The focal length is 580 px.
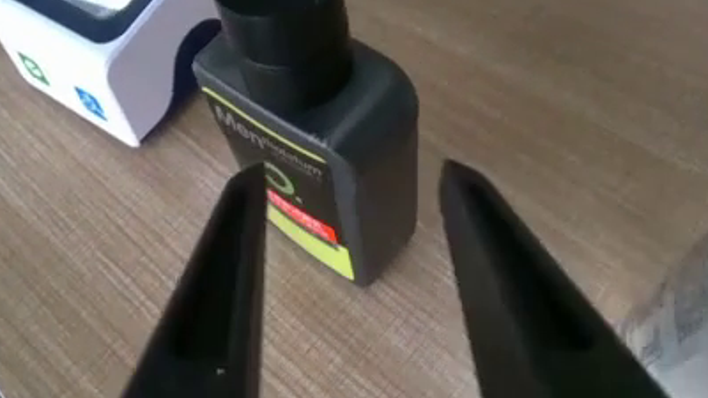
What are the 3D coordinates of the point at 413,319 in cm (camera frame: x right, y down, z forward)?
(2.3, 4.7, 23.0)

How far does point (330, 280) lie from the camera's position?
9.44 inches

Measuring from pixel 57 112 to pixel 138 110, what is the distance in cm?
6.9

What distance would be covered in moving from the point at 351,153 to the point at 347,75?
22mm

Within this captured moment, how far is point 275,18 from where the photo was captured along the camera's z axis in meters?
0.133

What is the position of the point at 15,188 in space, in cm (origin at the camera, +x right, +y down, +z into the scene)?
(-17.0, -0.5, 27.5)

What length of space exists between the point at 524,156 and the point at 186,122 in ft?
0.531

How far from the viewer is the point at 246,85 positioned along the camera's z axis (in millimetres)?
160

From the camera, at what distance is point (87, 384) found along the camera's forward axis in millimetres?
226

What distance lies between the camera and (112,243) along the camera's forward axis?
0.840ft

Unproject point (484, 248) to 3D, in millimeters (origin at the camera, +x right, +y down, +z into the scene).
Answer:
(23, 9, 105)

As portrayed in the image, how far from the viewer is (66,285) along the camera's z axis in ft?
0.812

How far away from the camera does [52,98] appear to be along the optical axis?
301 mm

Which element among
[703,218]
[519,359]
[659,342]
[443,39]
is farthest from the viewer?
[443,39]

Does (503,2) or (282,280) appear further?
(503,2)

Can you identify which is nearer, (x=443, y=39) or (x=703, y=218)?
(x=703, y=218)

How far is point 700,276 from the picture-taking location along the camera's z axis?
11.2cm

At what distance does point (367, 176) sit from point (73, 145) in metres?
0.190

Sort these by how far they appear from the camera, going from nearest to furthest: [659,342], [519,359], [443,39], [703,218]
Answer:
[519,359] < [659,342] < [703,218] < [443,39]

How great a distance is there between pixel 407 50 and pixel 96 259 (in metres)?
0.182

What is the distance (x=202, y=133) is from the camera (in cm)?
28.2

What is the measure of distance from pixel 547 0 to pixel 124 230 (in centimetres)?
23.9

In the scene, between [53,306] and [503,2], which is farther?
[503,2]
